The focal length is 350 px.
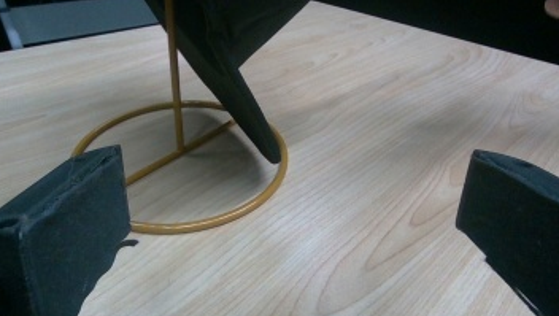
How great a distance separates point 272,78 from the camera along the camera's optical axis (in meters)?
0.39

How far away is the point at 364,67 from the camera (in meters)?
0.43

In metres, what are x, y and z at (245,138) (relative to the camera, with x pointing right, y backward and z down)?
(-0.029, -0.283, -0.016)

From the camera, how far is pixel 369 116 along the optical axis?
0.33m

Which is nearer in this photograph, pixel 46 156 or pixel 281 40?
pixel 46 156

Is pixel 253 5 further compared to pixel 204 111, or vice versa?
pixel 204 111

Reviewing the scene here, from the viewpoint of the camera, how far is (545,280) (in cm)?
7.2

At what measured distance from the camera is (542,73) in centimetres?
45.2

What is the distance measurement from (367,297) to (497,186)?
0.373 feet

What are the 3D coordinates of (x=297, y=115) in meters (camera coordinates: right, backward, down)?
(0.016, -0.322, -0.040)

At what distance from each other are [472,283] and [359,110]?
0.19m

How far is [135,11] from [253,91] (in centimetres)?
161.9

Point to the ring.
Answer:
[194,226]

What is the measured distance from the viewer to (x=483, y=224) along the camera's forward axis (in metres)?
0.09

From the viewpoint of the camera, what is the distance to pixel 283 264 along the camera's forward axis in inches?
7.40

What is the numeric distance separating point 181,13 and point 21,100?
0.744 ft

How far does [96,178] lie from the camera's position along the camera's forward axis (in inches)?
2.77

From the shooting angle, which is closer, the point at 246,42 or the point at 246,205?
the point at 246,42
